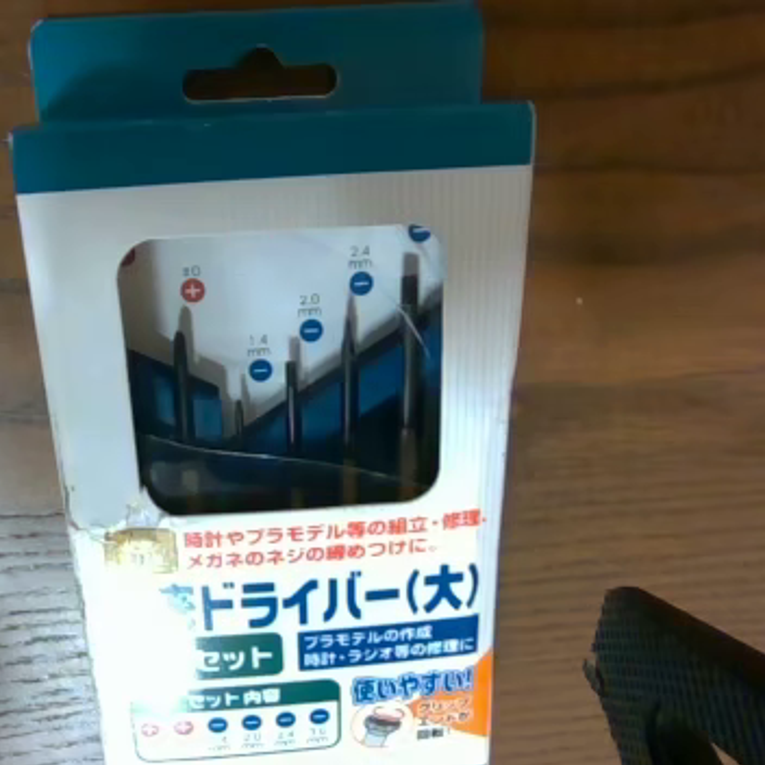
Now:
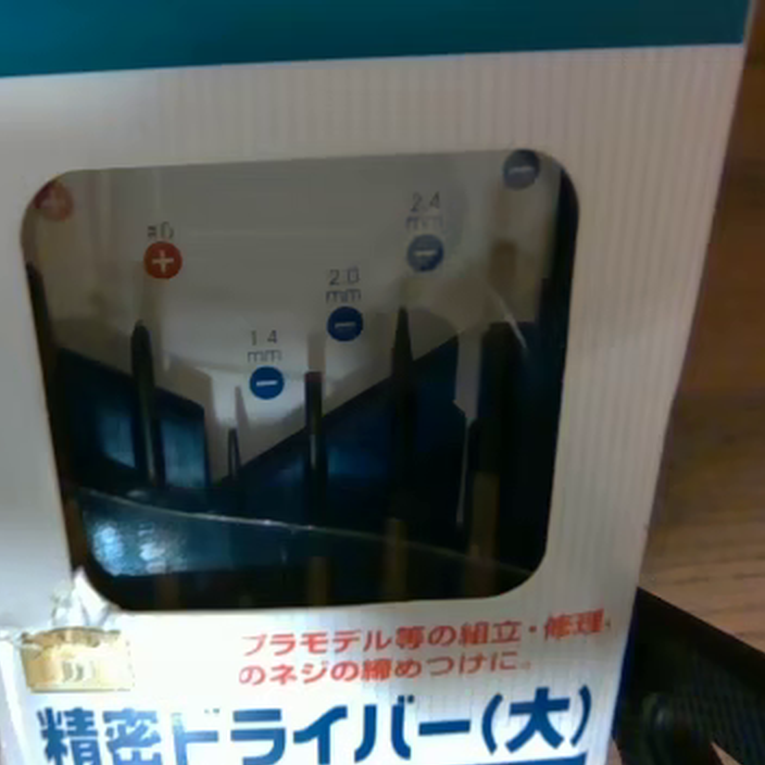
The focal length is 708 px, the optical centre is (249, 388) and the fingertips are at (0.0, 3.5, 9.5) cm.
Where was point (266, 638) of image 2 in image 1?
[263, 531]
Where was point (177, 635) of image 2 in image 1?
[206, 531]
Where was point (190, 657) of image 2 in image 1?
[214, 546]
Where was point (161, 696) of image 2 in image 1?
[196, 575]
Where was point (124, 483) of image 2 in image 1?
[171, 434]
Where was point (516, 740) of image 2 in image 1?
[430, 603]
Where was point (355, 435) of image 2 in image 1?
[319, 401]
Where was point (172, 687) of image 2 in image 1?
[203, 568]
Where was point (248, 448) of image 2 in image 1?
[249, 413]
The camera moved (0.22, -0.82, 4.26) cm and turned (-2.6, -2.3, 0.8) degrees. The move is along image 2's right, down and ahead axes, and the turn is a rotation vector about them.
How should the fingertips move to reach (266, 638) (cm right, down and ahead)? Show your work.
Match in image 1: (263, 531)
Lens distortion: small
Without the rotation = (263, 531) rotated by (2.6, 2.3, -0.8) degrees = (293, 498)
Parallax in y = 498 - 638 = -140 px
Pixels from centre = 498 - 388 = 110 px
Depth = (focal length * move down - pixels from centre * move ahead) / parallax = (708 * (-0.82) - 110 * 4.26) / (-140) = (-580.56 - 468.6) / (-140) = -1049.16 / (-140) = 7.5 cm
Right of the camera = (x - centre x) * depth / focal length = (266 - 249) * 7.5 / 708 = 0.2 cm
Down from the camera = (y - centre y) * depth / focal length = (638 - 388) * 7.5 / 708 = 2.6 cm
Offset = (right, down, depth) - fingertips = (0.2, 2.6, 7.5) - (0.0, 3.5, 9.5) = (0.2, -0.9, -2.0) cm
If I closed now, would that point be between the fingertips? maybe
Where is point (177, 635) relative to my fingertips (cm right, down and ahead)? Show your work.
Match in image 1: (206, 531)
Lens distortion: small
Without the rotation = (206, 531) rotated by (2.6, 2.3, -0.8) degrees = (236, 498)
Parallax in y = 498 - 635 = -137 px
Pixels from centre = 498 - 388 = 110 px
Depth = (focal length * move down - pixels from centre * move ahead) / parallax = (708 * (-0.82) - 110 * 4.26) / (-137) = (-580.56 - 468.6) / (-137) = -1049.16 / (-137) = 7.7 cm
Right of the camera = (x - centre x) * depth / focal length = (177 - 249) * 7.7 / 708 = -0.8 cm
Down from the camera = (y - centre y) * depth / focal length = (635 - 388) * 7.7 / 708 = 2.7 cm
Offset = (right, down, depth) - fingertips = (-0.8, 2.7, 7.7) - (0.0, 3.5, 9.5) = (-0.8, -0.8, -1.8) cm
If I closed now, would that point be between the fingertips? maybe
